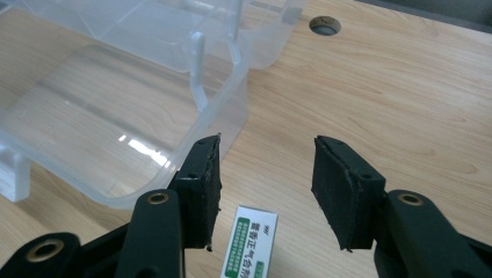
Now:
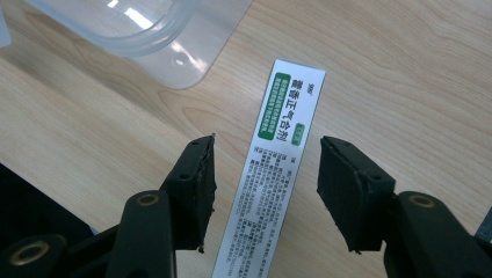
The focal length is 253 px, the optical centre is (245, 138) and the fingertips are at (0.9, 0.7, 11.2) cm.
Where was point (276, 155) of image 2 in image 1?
out of view
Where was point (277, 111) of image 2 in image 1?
[240, 251]
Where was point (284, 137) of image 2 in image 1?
[247, 275]
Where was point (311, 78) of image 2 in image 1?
[266, 220]
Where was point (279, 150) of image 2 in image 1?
out of view
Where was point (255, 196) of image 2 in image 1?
out of view
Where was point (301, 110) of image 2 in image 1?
[259, 249]
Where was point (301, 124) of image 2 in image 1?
[260, 262]
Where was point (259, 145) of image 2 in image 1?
out of view
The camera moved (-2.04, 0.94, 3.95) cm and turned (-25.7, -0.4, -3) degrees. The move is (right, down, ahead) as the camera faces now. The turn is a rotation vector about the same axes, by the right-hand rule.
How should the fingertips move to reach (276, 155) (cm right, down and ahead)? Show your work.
In image 1: out of view, so can't triangulate
Depth by eye ≈ 13.1 cm
Right of the camera = (x − centre x) × depth ÷ focal length = (276 − 245) × 13.1 ÷ 253 = 1.6 cm
Down from the camera = (y − centre y) × depth ÷ focal length = (155 − 138) × 13.1 ÷ 253 = 0.9 cm
From the fingertips = (right, down, depth) − fingertips = (1.6, 0.9, 13.1) − (0.9, 0.7, 11.2) = (0.7, 0.2, 1.9) cm
Is that point where the fingertips would close? no
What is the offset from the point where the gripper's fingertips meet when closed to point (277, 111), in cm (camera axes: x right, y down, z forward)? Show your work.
In image 1: (240, 251)
Lens distortion: small
Corrected for the turn = (240, 251) rotated by (25.7, 0.4, 3) degrees = (240, 131)
Shift in x = 240 − 277 = -37 px
Pixels from centre = 240 − 245 = -5 px
Depth = (focal length × move right − pixels from centre × move ahead) ÷ shift = (253 × (-2.04) − (-5) × 3.95) ÷ (-37) = (-516.12 − (-19.75)) ÷ (-37) = -496.37 ÷ (-37) = 13.4 cm
Right of the camera = (x − centre x) × depth ÷ focal length = (277 − 245) × 13.4 ÷ 253 = 1.7 cm
Down from the camera = (y − centre y) × depth ÷ focal length = (111 − 138) × 13.4 ÷ 253 = -1.4 cm
From the fingertips = (right, down, depth) − fingertips = (1.7, -1.4, 13.4) − (0.9, 0.7, 11.2) = (0.8, -2.1, 2.2) cm
Is that point where the fingertips would close? no
